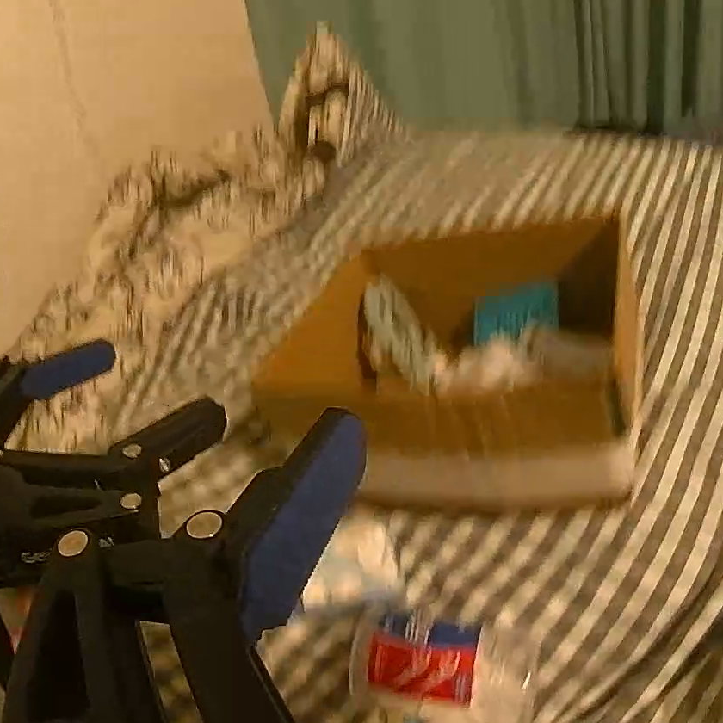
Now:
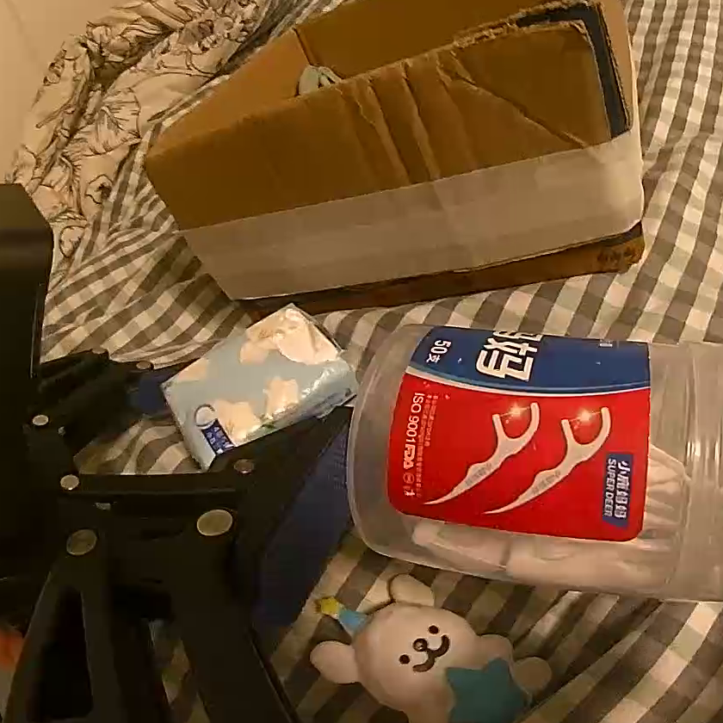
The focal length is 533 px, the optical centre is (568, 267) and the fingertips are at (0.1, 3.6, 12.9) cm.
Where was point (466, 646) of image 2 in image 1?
out of view
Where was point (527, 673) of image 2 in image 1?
out of view
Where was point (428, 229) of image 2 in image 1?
[477, 475]
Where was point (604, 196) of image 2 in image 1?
[607, 473]
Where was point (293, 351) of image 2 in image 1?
[367, 560]
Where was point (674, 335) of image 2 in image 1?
[647, 561]
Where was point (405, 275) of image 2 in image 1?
[456, 499]
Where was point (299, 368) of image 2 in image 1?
[367, 574]
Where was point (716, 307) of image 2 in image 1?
[680, 540]
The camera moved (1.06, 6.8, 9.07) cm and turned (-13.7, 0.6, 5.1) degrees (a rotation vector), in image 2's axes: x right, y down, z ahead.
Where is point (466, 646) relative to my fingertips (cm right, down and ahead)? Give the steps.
Match in image 1: out of view, so can't triangulate
Depth by eye ≈ 13.9 cm
Right of the camera ≈ -3.3 cm
Down from the camera ≈ 12.4 cm
From the fingertips = (right, down, depth) - fingertips = (-3.3, 12.4, 13.9) - (0.1, 3.6, 12.9) = (-3.4, 8.8, 1.0) cm
Would the fingertips close on that exact spot? no
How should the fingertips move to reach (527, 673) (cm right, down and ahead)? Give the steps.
Match in image 1: out of view, so can't triangulate
Depth by eye ≈ 14.1 cm
Right of the camera ≈ -1.4 cm
Down from the camera ≈ 13.8 cm
From the fingertips = (right, down, depth) - fingertips = (-1.4, 13.8, 14.1) - (0.1, 3.6, 12.9) = (-1.5, 10.2, 1.2) cm
Would the fingertips close on that exact spot? no
